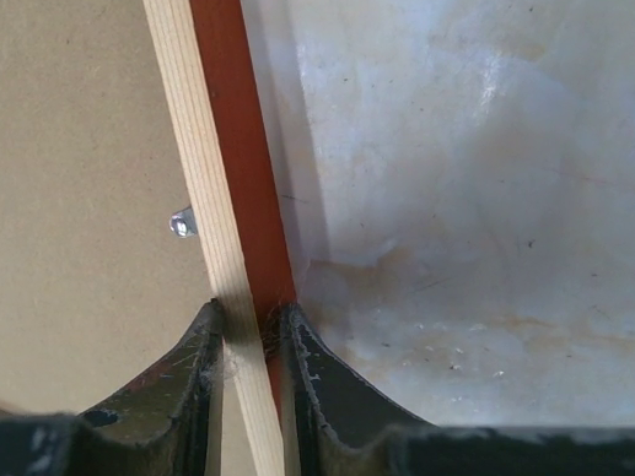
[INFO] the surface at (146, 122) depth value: 16 centimeters
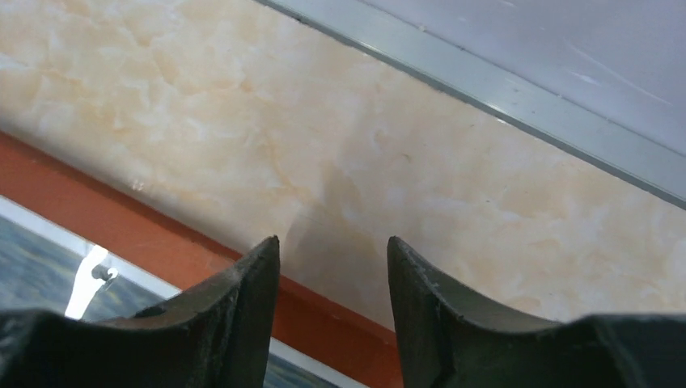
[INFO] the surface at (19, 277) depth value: 16 centimeters
